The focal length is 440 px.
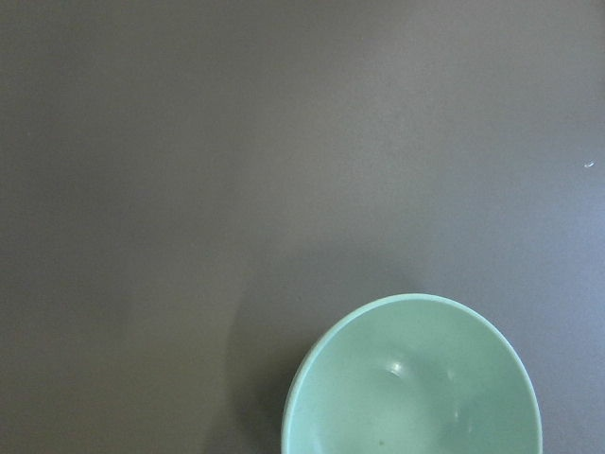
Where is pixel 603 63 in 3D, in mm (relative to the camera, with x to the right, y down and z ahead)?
(251, -138, 365)

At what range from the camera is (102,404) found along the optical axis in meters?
0.217

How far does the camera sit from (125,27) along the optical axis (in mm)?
259

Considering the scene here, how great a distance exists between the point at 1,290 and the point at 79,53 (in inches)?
5.37

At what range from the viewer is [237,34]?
278 mm

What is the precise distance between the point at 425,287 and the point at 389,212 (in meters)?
0.052

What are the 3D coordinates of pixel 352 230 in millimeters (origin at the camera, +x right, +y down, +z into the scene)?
(30, 0, 273)

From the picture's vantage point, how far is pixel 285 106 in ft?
0.911

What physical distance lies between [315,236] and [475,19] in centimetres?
21.8

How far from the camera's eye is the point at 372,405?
24.8 centimetres

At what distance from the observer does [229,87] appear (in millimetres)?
270

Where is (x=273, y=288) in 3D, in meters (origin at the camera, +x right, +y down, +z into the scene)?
(-0.017, 0.034, 0.252)

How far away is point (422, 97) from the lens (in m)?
0.307

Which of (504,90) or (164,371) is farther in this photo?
(504,90)

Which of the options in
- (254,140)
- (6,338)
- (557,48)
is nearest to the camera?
(6,338)

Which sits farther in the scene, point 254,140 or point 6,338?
point 254,140

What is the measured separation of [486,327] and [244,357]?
12.8 centimetres

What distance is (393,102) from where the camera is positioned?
30.0 centimetres

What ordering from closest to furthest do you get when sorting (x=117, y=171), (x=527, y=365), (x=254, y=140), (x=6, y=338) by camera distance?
(x=6, y=338) < (x=117, y=171) < (x=254, y=140) < (x=527, y=365)

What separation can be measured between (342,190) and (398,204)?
3.9 centimetres

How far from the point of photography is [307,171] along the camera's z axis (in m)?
0.272

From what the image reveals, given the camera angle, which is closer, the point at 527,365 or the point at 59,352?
the point at 59,352
